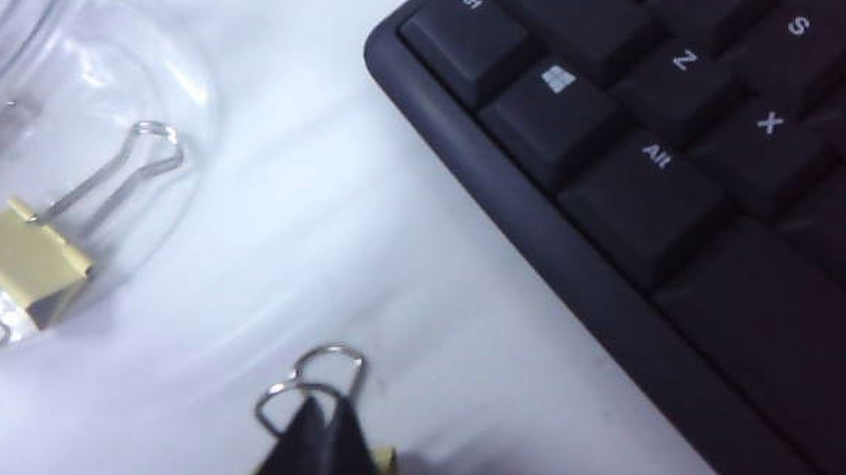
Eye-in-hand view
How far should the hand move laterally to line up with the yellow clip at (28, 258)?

left by 2.8 in

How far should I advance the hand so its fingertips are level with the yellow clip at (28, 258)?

approximately 1.8 in

